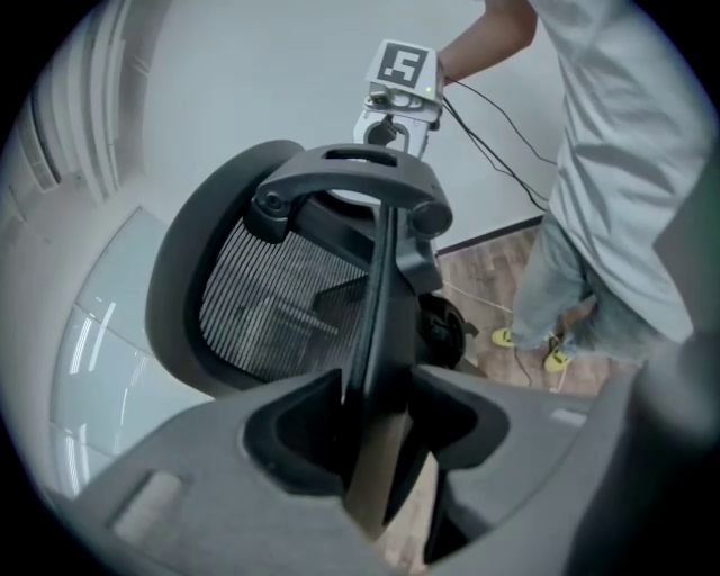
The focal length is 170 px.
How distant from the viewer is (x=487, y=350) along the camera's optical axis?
797 mm

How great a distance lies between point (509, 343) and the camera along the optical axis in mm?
730

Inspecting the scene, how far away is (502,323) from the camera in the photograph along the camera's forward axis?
0.799 meters

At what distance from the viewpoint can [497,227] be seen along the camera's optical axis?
3.356ft

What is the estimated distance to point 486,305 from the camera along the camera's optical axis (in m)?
0.903

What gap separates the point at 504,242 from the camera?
98.5 cm

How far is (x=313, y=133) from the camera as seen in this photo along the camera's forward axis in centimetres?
68.7

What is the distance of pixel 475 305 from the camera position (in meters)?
0.947

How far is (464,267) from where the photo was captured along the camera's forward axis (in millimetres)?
1114

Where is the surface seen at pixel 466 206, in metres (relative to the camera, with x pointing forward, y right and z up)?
(0.958, 0.642, 0.522)
